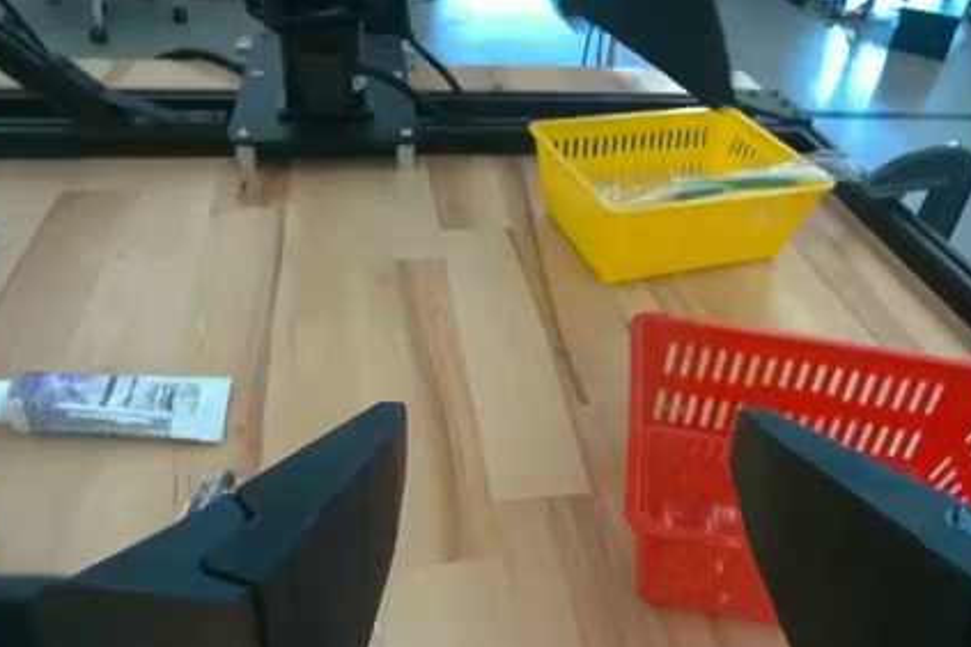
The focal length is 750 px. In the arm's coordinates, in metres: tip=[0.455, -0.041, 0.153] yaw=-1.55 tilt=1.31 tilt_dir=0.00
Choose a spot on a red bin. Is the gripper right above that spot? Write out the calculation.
Red bin: at (845, 372)
Where the gripper would land: below the image
Offset right in the image ≈ 0.139 m
Offset up in the image ≈ 0.160 m
Image right, in the arm's axes = (cos(yaw), sin(yaw)) = (cos(-1.55), sin(-1.55)) = (0.021, -1.000)
Image up, in the arm's axes = (-sin(yaw), cos(yaw)) = (1.000, 0.021)
Move = offset right · image right + offset up · image up = 0.139 · (0.021, -1.000) + 0.160 · (1.000, 0.021) = (0.163, -0.136) m
Goal = tip + move = (0.455, -0.041) + (0.163, -0.136) = (0.618, -0.177) m
Distance to move = √(0.163² + (-0.136)²) = 0.212 m
Lined up (within 0.02 m)? 0.212 ≥ 0.02, so no
